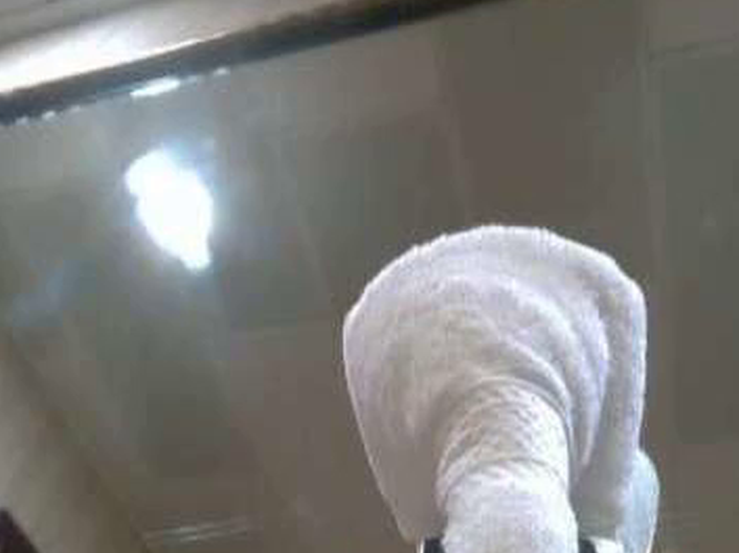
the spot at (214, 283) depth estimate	1.31 m.
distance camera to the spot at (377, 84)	1.05 m.
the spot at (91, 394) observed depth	1.53 m.
